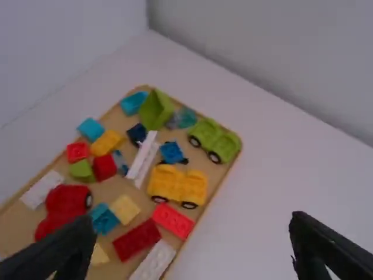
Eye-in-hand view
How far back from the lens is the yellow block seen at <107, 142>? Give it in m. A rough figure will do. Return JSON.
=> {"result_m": 0.42}
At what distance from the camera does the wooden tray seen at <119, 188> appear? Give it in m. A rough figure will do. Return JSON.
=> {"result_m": 0.39}
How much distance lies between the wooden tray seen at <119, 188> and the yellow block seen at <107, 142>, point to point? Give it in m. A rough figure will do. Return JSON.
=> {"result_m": 0.09}
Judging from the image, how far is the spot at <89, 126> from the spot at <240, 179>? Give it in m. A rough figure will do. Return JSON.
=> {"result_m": 0.29}
